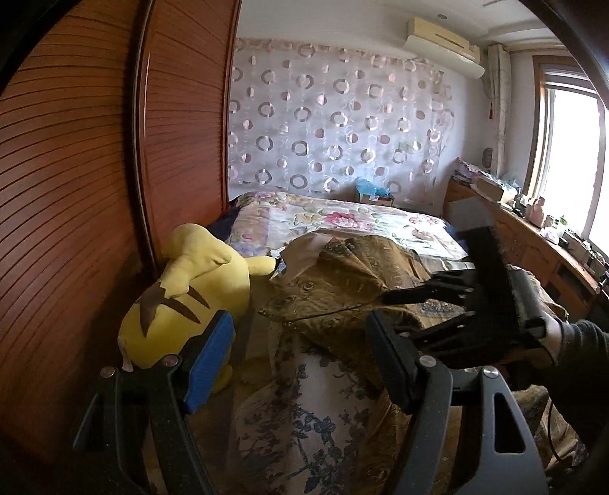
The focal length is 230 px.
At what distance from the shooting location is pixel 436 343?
0.439 ft

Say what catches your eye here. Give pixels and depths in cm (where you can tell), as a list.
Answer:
- cluttered wooden counter (533, 236)
- slatted wooden wardrobe (76, 190)
- floral quilt (343, 221): 120.9 cm
- yellow plush toy (190, 289): 42.0 cm
- crumpled brown-gold patterned cloth (343, 278): 29.2 cm

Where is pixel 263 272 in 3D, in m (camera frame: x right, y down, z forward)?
(-0.091, 0.041, 0.628)

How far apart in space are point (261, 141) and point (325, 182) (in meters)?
0.672

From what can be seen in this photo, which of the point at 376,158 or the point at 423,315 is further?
the point at 376,158

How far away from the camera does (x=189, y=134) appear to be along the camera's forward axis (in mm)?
682

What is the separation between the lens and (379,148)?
6.030 feet

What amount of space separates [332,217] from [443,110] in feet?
5.518

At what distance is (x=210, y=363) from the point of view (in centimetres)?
8.3

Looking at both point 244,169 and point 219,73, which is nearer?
point 219,73

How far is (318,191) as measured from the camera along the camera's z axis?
2.052 m

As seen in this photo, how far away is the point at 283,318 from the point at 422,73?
7.703 ft

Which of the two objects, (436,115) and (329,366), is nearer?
(329,366)

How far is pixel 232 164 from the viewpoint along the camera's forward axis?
1.923m

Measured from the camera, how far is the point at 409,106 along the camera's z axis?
1.596m

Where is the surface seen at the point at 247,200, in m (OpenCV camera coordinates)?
(-0.278, -0.312, 1.267)

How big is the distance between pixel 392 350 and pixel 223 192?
118.8 cm

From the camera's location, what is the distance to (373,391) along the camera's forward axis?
19.6 cm
